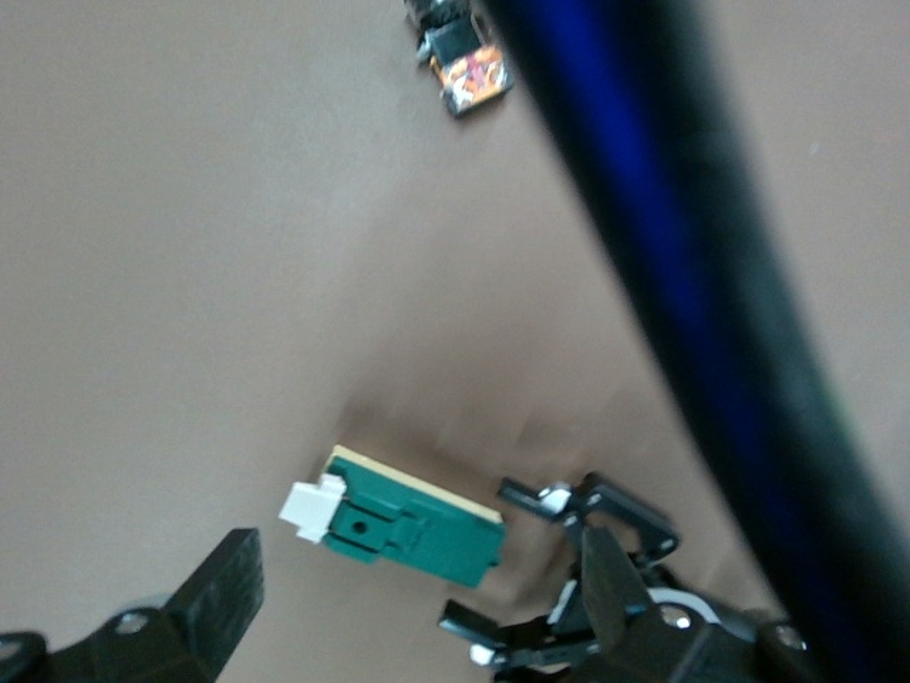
Prompt: How far left/right must the TCP travel to sit in line with the small white block near (310,505)? Roughly is fine.
Response: left: 7 cm

Prompt: In gripper-forward terms, how far away is the small white block near (310,505) from the tips? Roughly is fine.
Response: 14 cm

